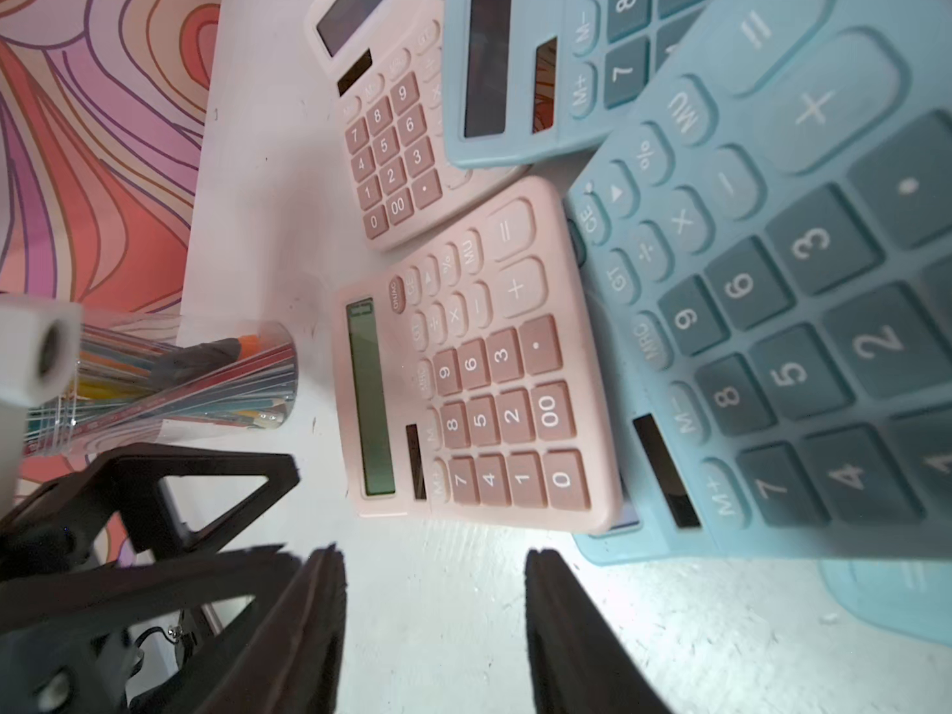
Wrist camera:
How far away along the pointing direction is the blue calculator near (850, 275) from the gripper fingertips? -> 21 millimetres
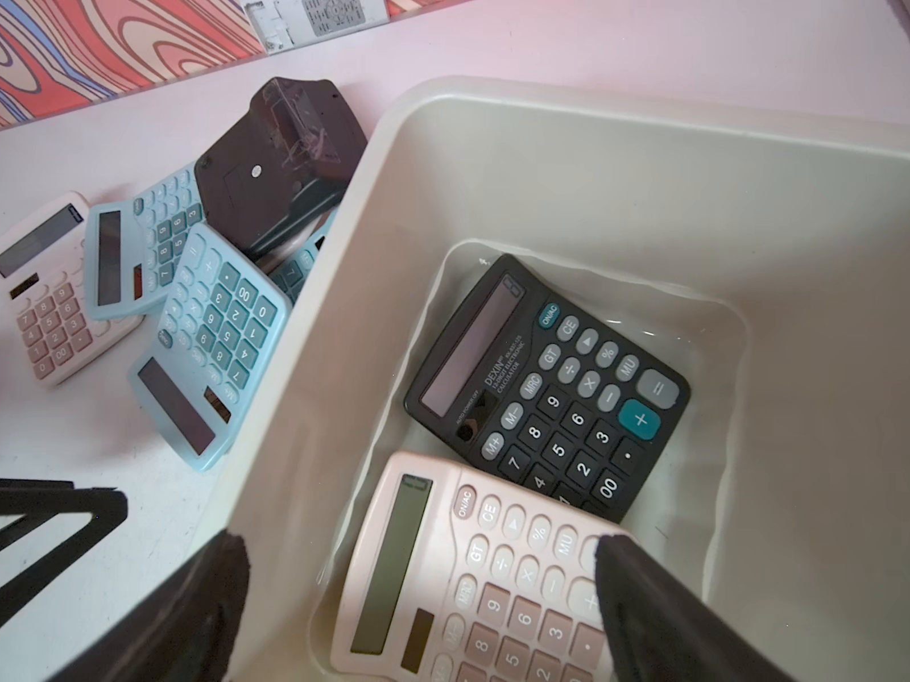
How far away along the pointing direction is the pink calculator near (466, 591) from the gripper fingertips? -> 69 millimetres
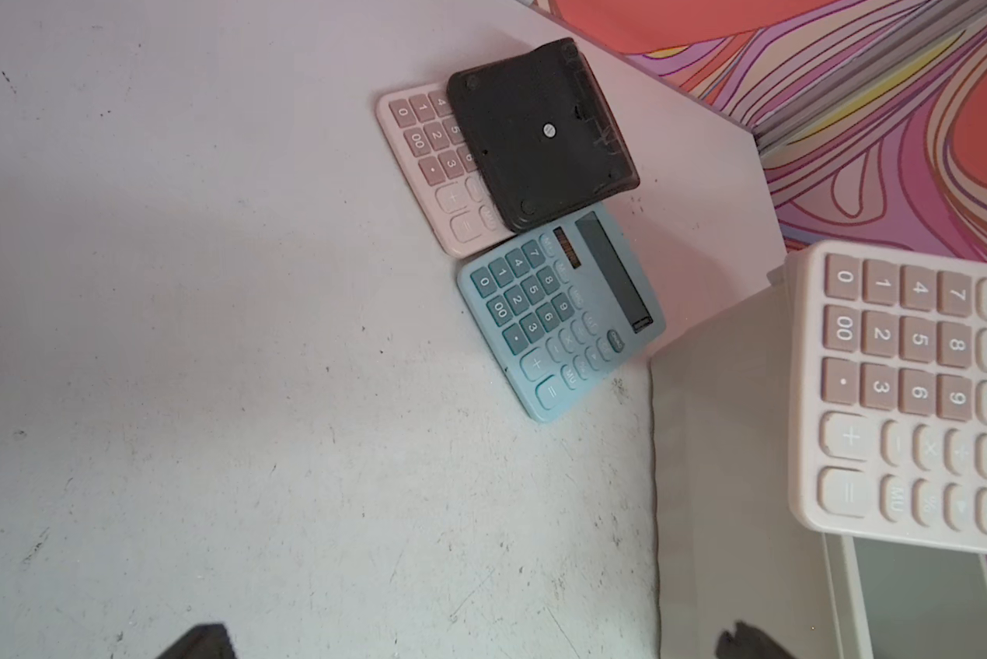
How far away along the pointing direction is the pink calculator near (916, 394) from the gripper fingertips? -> 134 millimetres
